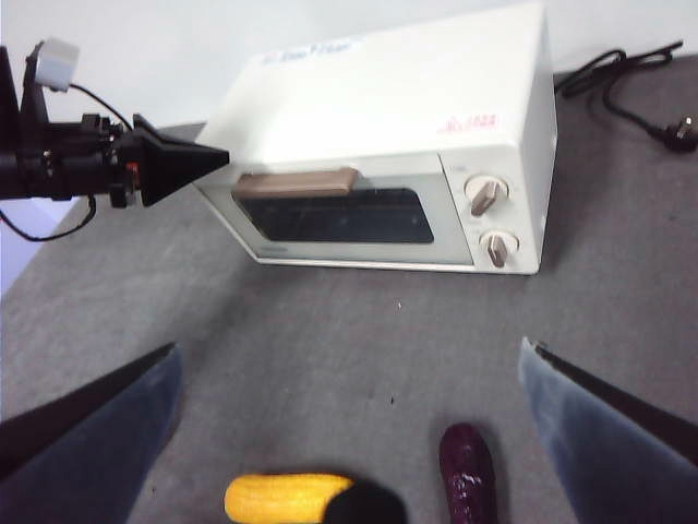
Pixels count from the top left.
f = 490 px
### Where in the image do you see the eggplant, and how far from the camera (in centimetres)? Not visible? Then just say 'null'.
(468, 476), 39.8 cm

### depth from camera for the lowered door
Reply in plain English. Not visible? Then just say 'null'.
null

